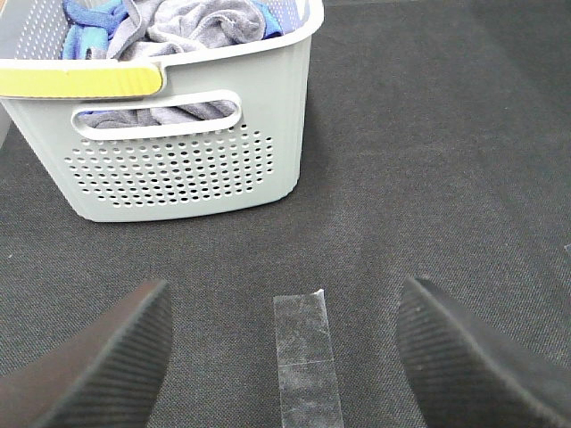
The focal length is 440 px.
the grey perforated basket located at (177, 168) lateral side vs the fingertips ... Left.
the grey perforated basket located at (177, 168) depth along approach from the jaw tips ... 25.6 centimeters.
